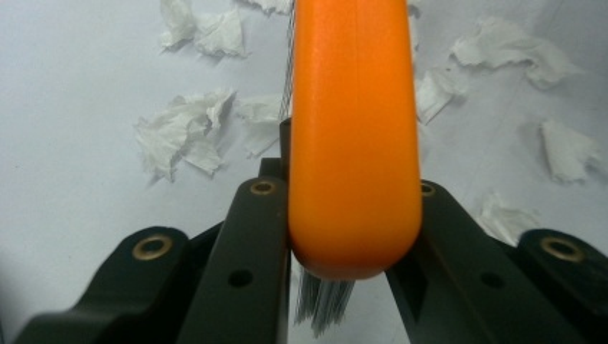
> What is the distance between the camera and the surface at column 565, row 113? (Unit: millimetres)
194 millimetres or so.
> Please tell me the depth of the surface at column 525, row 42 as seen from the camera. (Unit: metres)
Roughly 0.214 metres.
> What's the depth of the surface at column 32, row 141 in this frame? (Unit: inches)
8.1 inches from the camera.
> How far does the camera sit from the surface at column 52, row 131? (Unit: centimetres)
It's roughly 20.9 centimetres from the lens.
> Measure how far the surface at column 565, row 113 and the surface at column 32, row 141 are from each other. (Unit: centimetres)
They're about 34.7 centimetres apart.
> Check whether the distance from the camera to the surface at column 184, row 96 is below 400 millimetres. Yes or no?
yes
